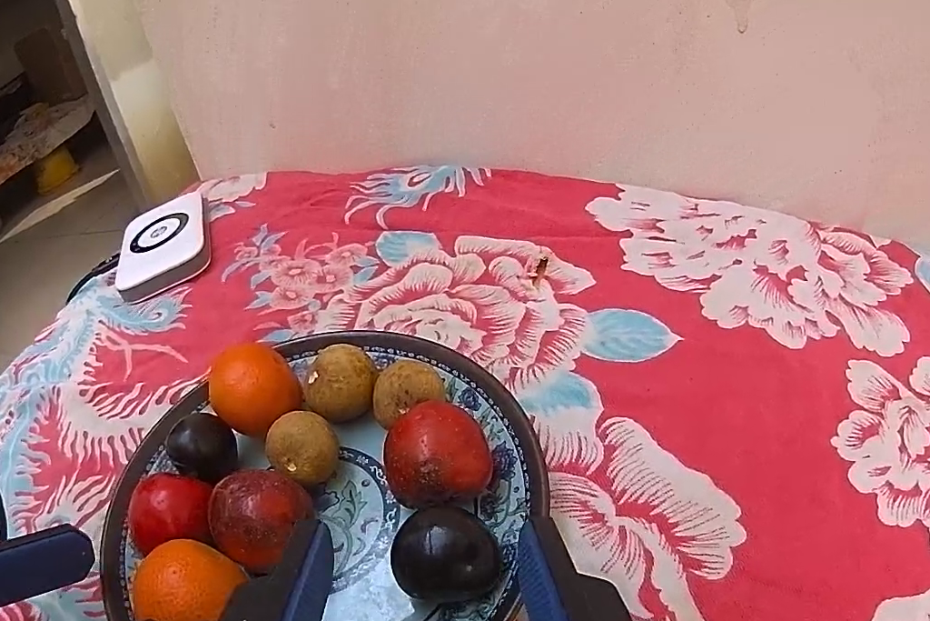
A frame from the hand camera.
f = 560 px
Q: How about the dark plum, does it exceed 4 centimetres across? Write 1 for yes and 0 for no.
A: 0
Q: How far from the camera would you say the dark plum is? Spell it out.
A: fourteen centimetres
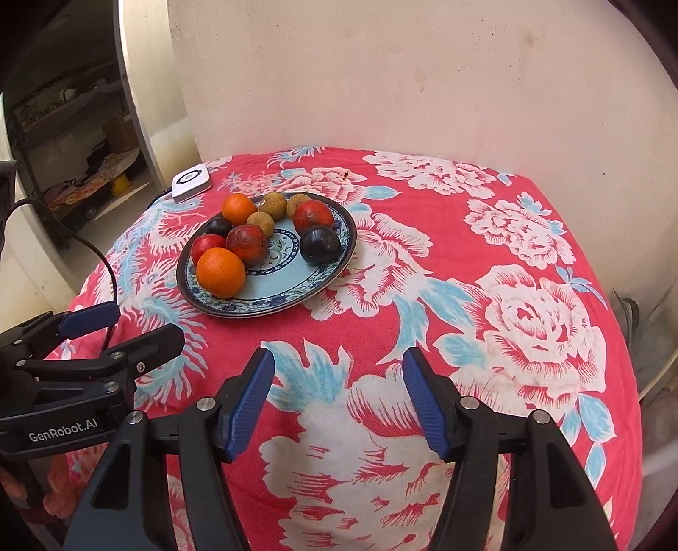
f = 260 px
Q: How far from the camera would you say the dark plum is? Spell it out.
A: seventeen centimetres
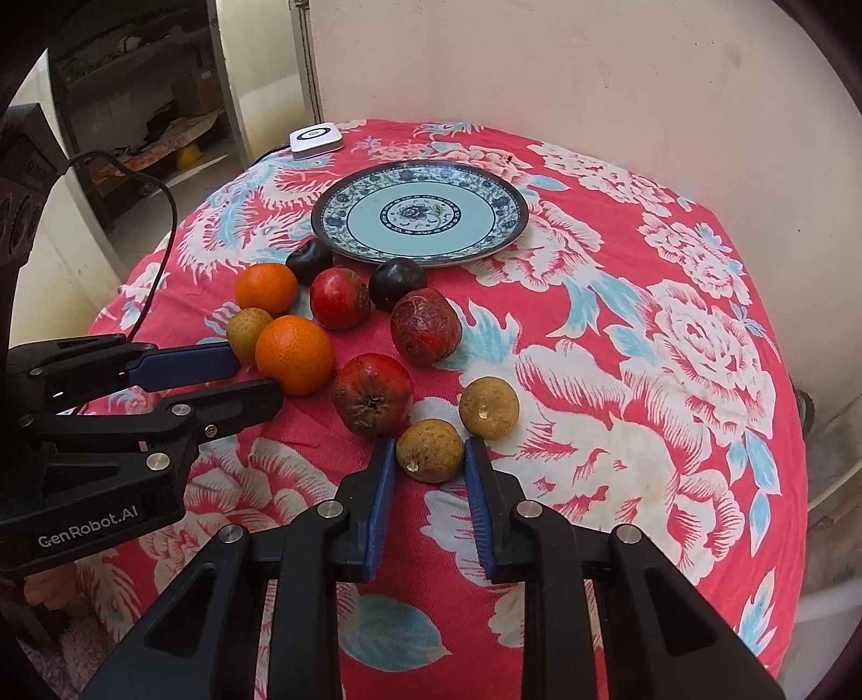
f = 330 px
Q: How far from the camera would you say the small brown fruit is? Spell it out.
A: eleven centimetres
